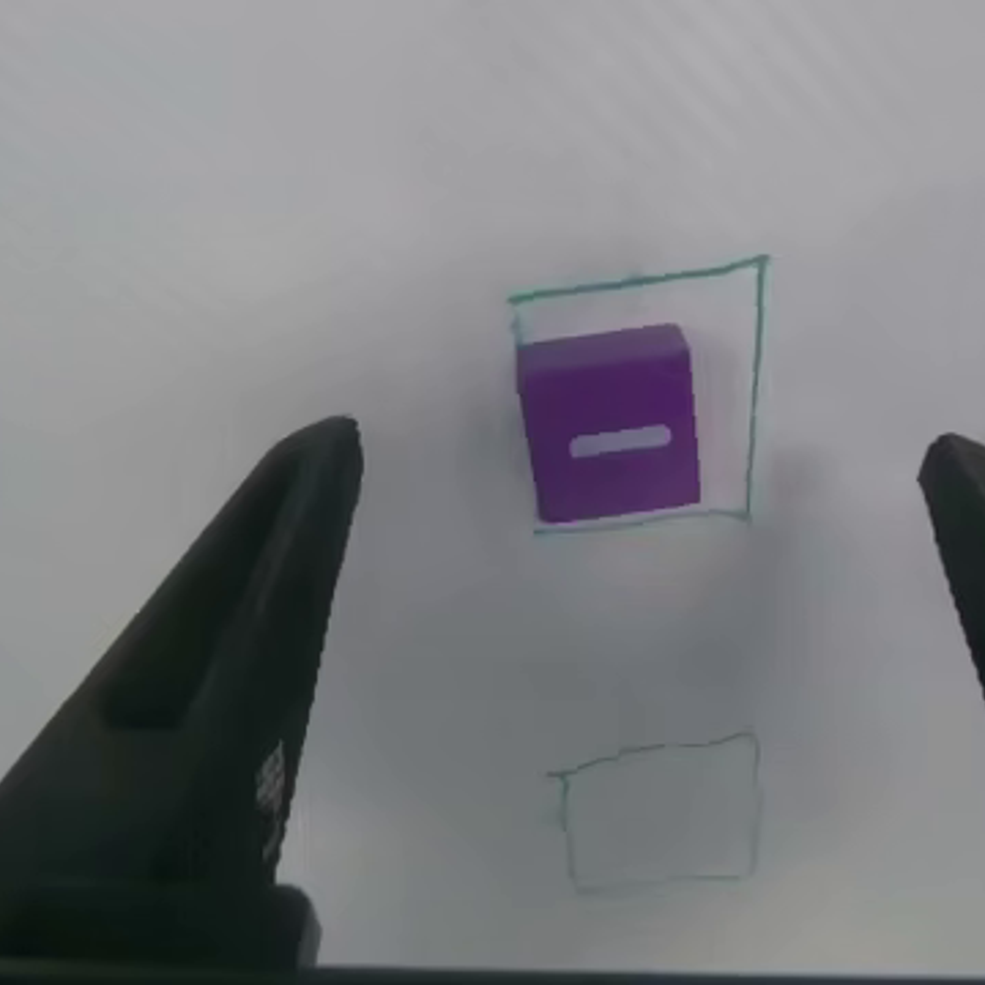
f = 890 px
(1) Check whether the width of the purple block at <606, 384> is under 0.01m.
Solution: No
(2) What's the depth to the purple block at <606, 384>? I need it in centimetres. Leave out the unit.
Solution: 15.0
